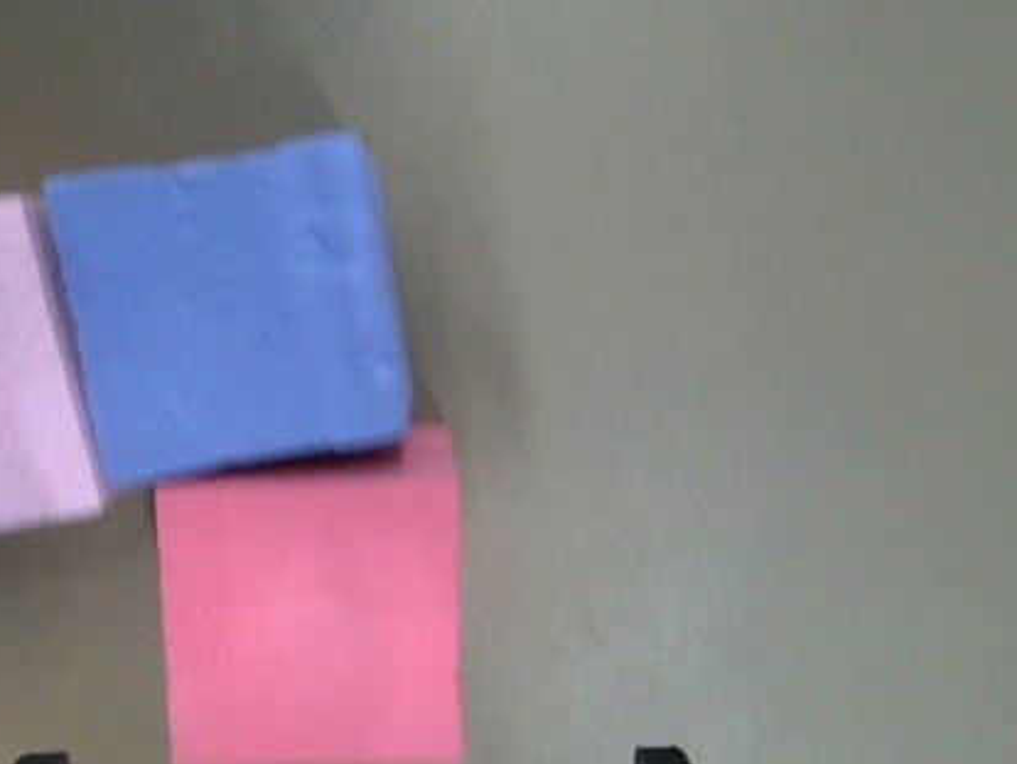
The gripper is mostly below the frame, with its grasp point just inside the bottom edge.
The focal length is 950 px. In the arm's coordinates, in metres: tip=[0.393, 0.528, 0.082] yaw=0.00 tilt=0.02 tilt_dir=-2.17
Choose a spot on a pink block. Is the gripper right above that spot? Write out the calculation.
Pink block: at (310, 576)
Spot straight below the gripper: (363, 706)
Error right in the image ≈ -0.009 m
Error up in the image ≈ 0.027 m
Image right, in the arm's axes = (cos(yaw), sin(yaw)) = (cos(0.00), sin(0.00)) = (1.000, 0.000)
Image up, in the arm's axes = (-sin(yaw), cos(yaw)) = (0.000, 1.000)
Move = error right · image right + error up · image up = -0.009 · (1.000, 0.000) + 0.027 · (0.000, 1.000) = (-0.009, 0.027) m
Goal = tip + move = (0.393, 0.528) + (-0.009, 0.027) = (0.384, 0.555) m
Distance to move = √((-0.009)² + 0.027²) = 0.028 m
Lined up (within 0.02 m)? 0.028 ≥ 0.02, so no
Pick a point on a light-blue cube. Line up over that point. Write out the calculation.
Light-blue cube: at (229, 281)
Spot straight below the gripper: (363, 706)
Error right in the image ≈ -0.024 m
Error up in the image ≈ 0.082 m
Image right, in the arm's axes = (cos(yaw), sin(yaw)) = (cos(0.00), sin(0.00)) = (1.000, 0.000)
Image up, in the arm's axes = (-sin(yaw), cos(yaw)) = (0.000, 1.000)
Move = error right · image right + error up · image up = -0.024 · (1.000, 0.000) + 0.082 · (0.000, 1.000) = (-0.024, 0.082) m
Goal = tip + move = (0.393, 0.528) + (-0.024, 0.082) = (0.369, 0.610) m
Distance to move = √((-0.024)² + 0.082²) = 0.085 m
Lined up before moving (within 0.02 m)? 0.085 ≥ 0.02, so no
